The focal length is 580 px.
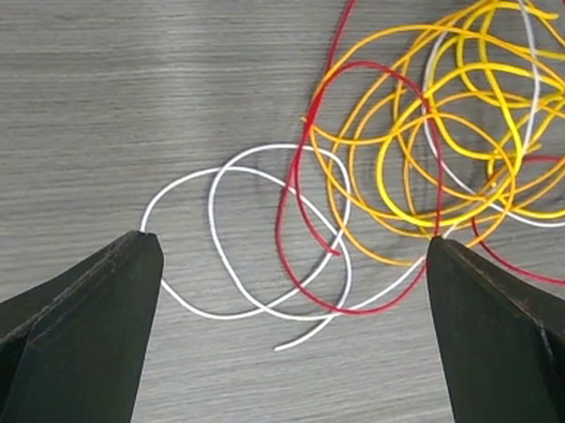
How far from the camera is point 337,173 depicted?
0.956ft

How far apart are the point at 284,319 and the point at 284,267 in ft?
0.092

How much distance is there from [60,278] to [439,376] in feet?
0.874

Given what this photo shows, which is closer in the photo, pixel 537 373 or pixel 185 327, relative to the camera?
pixel 537 373

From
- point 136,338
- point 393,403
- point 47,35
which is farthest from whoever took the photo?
point 393,403

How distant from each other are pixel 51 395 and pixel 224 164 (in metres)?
0.195

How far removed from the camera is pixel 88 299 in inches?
4.03

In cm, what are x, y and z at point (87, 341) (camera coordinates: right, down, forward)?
(-3.4, 2.3, 10.2)

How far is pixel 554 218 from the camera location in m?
0.327

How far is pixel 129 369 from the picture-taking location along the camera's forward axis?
0.418ft

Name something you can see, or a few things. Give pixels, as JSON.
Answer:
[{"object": "cables", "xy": [467, 123]}]

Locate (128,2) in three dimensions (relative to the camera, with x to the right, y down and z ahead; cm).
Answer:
(-6.9, -9.4, 25.4)

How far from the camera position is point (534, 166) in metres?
0.318

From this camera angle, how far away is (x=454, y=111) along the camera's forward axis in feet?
0.984

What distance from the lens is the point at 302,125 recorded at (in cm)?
28.2

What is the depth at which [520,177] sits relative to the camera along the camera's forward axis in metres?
0.316

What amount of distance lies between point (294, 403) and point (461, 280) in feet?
0.695

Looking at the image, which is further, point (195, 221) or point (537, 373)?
point (195, 221)
